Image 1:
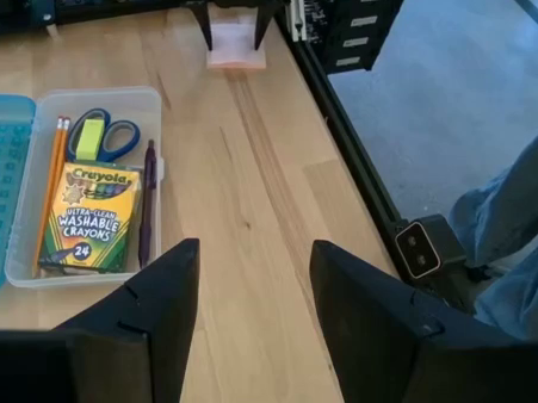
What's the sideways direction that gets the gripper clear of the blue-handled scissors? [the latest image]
right

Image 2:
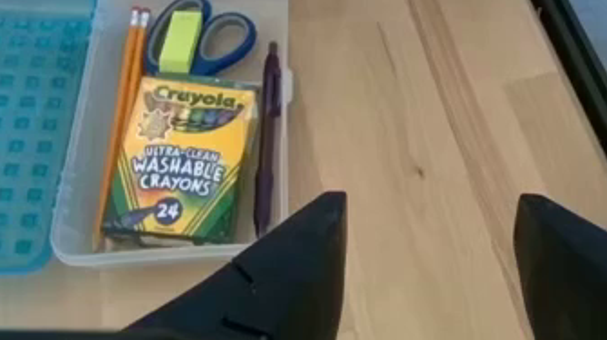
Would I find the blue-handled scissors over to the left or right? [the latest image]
left

